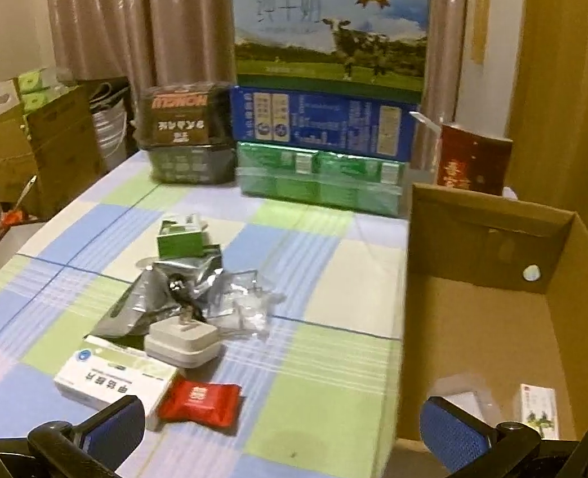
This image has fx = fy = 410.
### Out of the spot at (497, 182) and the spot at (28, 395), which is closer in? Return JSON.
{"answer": "spot at (28, 395)"}

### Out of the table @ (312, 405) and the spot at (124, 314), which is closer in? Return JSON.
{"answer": "table @ (312, 405)"}

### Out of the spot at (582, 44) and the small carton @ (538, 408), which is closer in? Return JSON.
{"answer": "small carton @ (538, 408)"}

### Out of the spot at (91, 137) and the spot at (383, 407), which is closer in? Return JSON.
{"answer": "spot at (383, 407)"}

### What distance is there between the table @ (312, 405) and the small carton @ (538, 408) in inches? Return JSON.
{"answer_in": 8.6}

